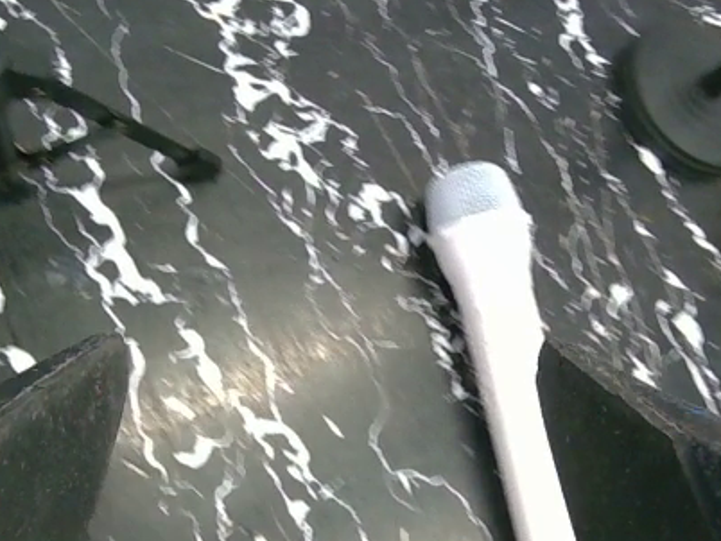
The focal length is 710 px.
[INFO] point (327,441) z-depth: 0.32 m
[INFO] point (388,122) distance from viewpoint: 0.38 m
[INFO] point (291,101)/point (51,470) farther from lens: point (291,101)
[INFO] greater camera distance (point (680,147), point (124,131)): point (680,147)
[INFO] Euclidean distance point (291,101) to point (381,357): 0.14 m
